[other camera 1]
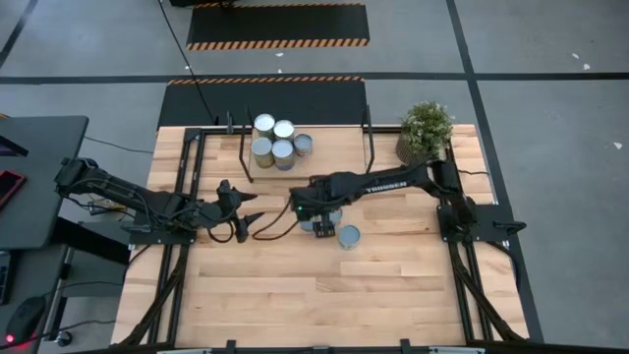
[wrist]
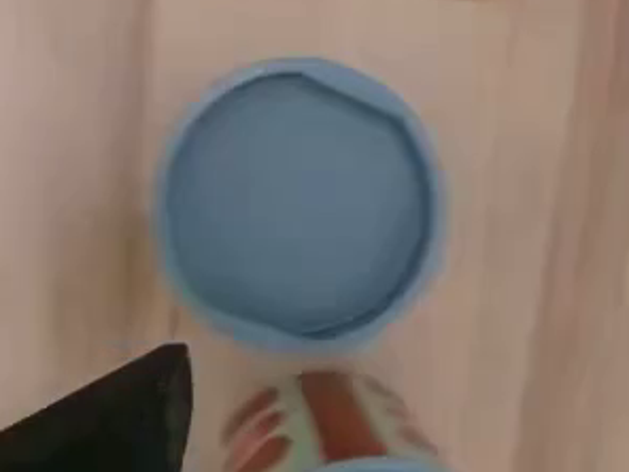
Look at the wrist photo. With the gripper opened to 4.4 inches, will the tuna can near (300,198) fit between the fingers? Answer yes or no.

Yes.

